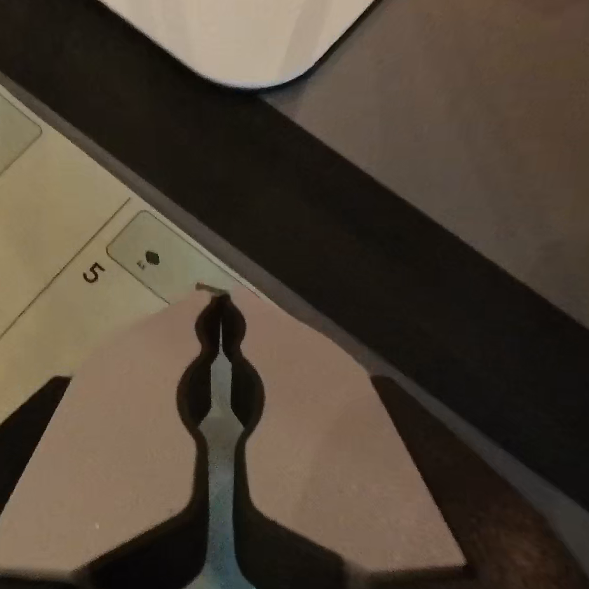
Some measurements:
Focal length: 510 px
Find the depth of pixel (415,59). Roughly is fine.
0.19 meters

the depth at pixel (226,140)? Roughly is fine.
0.17 meters

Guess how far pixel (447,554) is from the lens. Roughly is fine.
0.07 meters

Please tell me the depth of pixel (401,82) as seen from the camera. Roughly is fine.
0.19 meters

